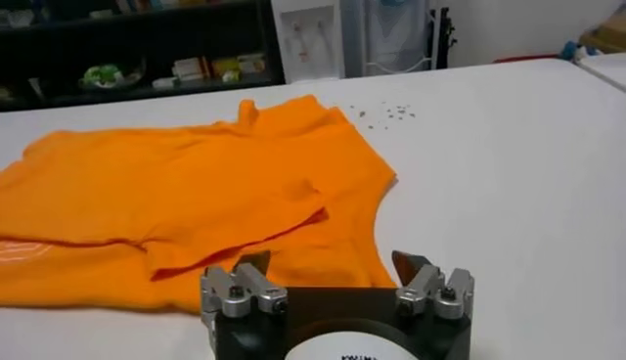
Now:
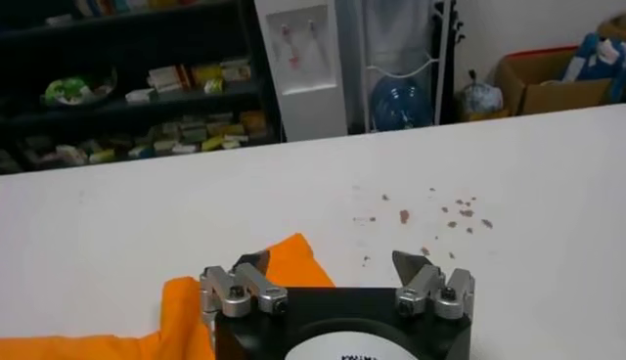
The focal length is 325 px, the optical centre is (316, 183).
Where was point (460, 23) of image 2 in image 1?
[452, 28]
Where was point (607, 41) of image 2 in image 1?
[583, 48]
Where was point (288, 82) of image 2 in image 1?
[296, 74]
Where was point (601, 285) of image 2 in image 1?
[465, 136]
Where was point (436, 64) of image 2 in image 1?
[429, 62]
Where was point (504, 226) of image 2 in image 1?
[421, 116]
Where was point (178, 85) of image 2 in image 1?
[199, 75]
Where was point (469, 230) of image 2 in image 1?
[400, 119]
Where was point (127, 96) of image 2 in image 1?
[154, 83]
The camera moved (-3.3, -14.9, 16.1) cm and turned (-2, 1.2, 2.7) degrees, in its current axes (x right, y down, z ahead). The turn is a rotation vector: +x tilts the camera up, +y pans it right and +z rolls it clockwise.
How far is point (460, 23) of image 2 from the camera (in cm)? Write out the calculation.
Same point in image 1: (452, 28)
Lens distortion: small
With the camera's turn undone = (452, 28) rotated by (2, -1.2, -2.7) degrees = (439, 9)
Parallax in x = 439 - 460 = -21 px
Pixels from centre = 439 - 316 = 123 px
Depth = (focal length * move right - pixels from centre * move ahead) / parallax = (325 * (-3.3) - 123 * 16.1) / (-21) = (-1072.5 - 1980.3) / (-21) = -3052.8 / (-21) = 145.4 cm
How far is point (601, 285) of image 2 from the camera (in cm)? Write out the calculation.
Same point in image 1: (465, 136)
Lens distortion: small
With the camera's turn undone = (465, 136) rotated by (2, -1.2, -2.7) degrees = (455, 118)
Parallax in y = 118 - 285 = -167 px
Pixels from centre = 118 - 183 = -65 px
Depth = (focal length * move down - pixels from centre * move ahead) / parallax = (325 * (-14.9) - (-65) * 16.1) / (-167) = (-4842.5 - (-1046.5)) / (-167) = -3796 / (-167) = 22.7 cm
